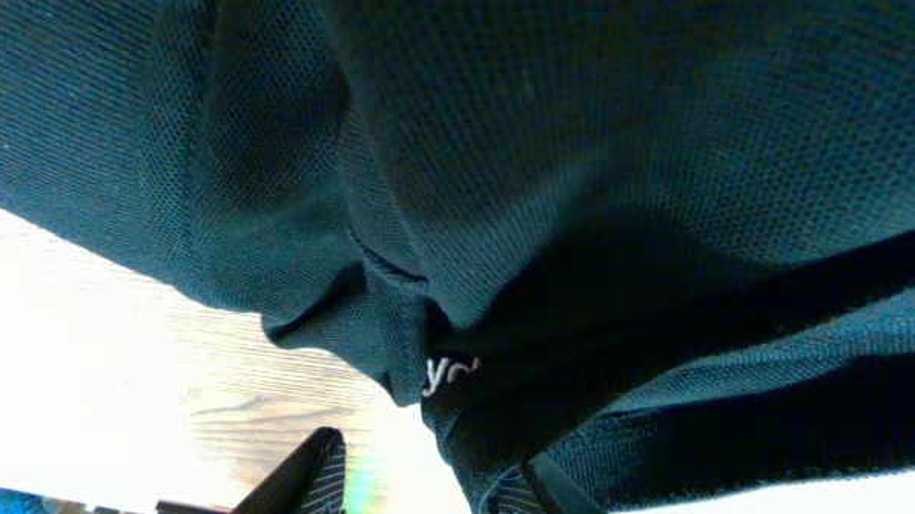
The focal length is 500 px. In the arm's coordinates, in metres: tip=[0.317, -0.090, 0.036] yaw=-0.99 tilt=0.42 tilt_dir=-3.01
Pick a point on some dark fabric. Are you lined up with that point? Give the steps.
Dark fabric: at (574, 192)
Going straight down, the gripper lands at: (431, 406)
Gap right in the picture: about 0.018 m
Gap up in the picture: about 0.049 m
Picture right, in the arm's axes = (cos(yaw), sin(yaw)) = (cos(-0.99), sin(-0.99)) = (0.549, -0.836)
Picture up, in the arm's axes = (-sin(yaw), cos(yaw)) = (0.836, 0.549)
Move = gap right * picture right + gap up * picture up = 0.018 * (0.549, -0.836) + 0.049 * (0.836, 0.549) = (0.051, 0.012) m
New position = tip + move = (0.317, -0.090) + (0.051, 0.012) = (0.368, -0.078) m
Length of the move = sqrt(0.051^2 + 0.012^2) = 0.052 m
Lined up (within 0.02 m)? 0.052 >= 0.02, so no
